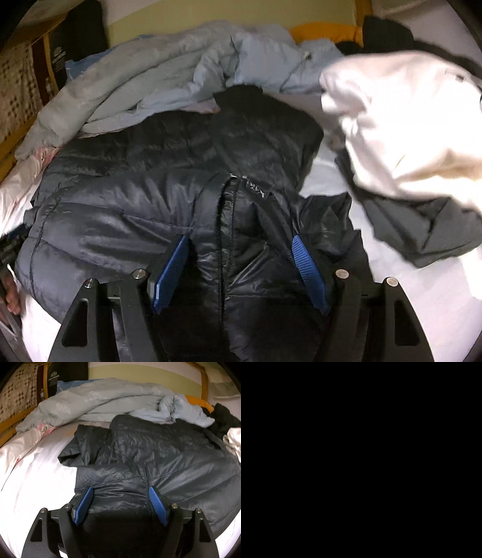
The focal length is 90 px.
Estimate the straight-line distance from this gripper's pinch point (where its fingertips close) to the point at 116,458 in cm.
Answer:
4.6

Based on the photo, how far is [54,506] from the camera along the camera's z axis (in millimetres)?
116

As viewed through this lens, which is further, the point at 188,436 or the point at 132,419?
the point at 188,436

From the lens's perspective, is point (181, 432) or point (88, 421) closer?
point (181, 432)

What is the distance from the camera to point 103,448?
0.189 m

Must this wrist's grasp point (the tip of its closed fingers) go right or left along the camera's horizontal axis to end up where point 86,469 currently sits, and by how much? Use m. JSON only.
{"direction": "left", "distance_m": 0.048}

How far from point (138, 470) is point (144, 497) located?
3.6cm

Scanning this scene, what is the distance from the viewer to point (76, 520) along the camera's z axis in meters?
0.059

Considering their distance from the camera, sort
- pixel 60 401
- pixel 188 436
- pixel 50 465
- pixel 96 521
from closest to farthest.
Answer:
1. pixel 96 521
2. pixel 50 465
3. pixel 188 436
4. pixel 60 401

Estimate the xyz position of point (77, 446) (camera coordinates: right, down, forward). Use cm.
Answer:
(-10.1, -4.0, 20.5)

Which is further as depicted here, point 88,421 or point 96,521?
point 88,421

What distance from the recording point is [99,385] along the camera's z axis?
45.3cm

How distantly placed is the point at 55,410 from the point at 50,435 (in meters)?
0.176

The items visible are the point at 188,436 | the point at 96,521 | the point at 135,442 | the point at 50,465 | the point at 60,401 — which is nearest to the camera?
the point at 96,521

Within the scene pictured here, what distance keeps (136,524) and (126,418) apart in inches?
8.50

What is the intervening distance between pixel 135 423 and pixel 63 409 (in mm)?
491

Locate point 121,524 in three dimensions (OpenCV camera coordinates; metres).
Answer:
(0.001, 0.065, 0.082)

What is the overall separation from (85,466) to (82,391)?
1.877 ft

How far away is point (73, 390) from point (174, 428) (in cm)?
64.4

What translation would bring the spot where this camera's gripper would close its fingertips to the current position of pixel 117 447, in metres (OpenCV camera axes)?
(-0.004, -0.061, 0.025)

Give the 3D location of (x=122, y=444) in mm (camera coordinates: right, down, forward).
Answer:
(5, -32, 158)

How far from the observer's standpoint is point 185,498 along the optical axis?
96 millimetres

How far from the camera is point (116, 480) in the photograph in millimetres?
116

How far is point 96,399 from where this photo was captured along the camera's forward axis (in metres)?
0.418

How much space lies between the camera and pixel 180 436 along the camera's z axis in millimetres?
245

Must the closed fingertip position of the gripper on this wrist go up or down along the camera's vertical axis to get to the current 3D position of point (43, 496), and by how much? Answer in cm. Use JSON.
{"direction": "down", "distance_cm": 3.2}

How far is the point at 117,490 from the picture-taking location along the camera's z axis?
0.111 metres
